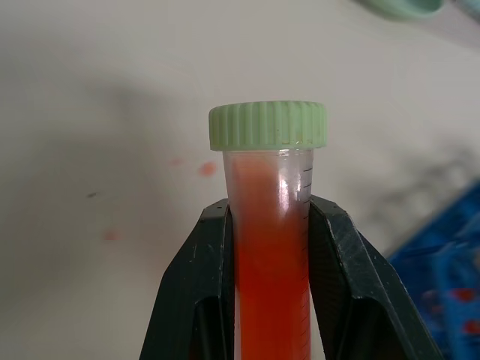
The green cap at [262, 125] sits 8 centimeters from the camera.
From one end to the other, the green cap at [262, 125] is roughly 3 centimeters.
